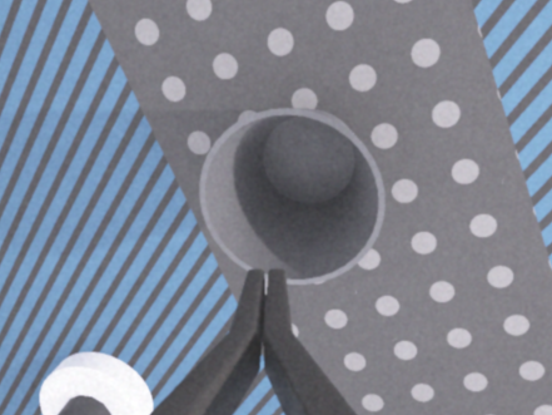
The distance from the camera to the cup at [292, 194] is 30.1 centimeters.
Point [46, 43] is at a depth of 29.9 centimeters.
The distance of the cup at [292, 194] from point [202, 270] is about 9.3 centimeters.
